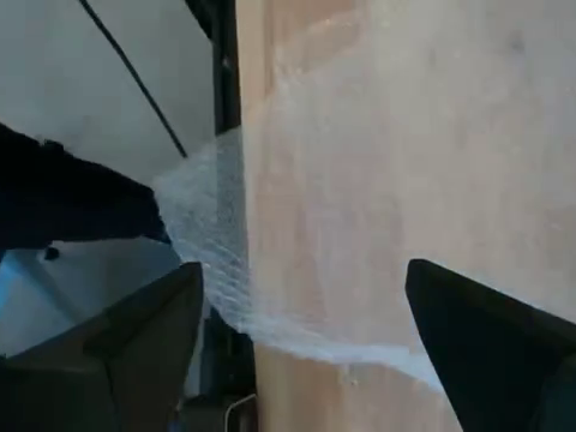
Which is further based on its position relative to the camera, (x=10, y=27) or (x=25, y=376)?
(x=10, y=27)

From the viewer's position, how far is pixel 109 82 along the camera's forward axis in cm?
110.2

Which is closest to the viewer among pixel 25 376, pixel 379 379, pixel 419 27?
pixel 25 376

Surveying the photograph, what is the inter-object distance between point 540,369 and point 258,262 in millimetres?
195

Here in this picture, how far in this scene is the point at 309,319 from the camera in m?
0.234

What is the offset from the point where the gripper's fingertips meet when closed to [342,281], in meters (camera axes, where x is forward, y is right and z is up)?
(0.126, 0.026, -0.021)

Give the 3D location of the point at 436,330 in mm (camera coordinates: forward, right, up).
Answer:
(92, 35, -27)

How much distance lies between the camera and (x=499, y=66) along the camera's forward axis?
248 millimetres

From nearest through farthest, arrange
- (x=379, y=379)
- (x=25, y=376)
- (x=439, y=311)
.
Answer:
1. (x=25, y=376)
2. (x=439, y=311)
3. (x=379, y=379)

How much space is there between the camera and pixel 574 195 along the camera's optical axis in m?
0.222

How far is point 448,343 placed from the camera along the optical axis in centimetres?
8.7

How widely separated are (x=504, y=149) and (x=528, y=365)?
0.203 m

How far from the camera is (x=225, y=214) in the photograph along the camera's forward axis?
260 mm

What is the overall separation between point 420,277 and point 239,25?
0.869 feet

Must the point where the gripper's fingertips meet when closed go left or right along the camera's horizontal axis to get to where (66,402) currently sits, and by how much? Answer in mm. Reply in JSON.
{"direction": "left", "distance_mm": 33}

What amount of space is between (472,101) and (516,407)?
0.724 feet

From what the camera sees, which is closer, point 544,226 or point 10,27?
point 544,226

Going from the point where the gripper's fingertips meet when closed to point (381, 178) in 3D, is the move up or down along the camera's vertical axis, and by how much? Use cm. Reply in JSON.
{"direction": "up", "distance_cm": 4.2}

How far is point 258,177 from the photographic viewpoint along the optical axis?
0.863 feet

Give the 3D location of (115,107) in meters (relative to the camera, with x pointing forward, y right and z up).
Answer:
(1.071, -0.485, 0.306)

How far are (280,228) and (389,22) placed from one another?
6.43 inches

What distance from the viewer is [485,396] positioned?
0.247ft

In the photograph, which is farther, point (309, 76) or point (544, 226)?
point (309, 76)

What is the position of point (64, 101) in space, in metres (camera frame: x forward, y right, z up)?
(1.109, -0.657, 0.337)

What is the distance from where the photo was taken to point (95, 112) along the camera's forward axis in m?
1.078

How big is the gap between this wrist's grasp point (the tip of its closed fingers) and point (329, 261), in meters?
0.132

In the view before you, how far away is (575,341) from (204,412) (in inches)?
6.57
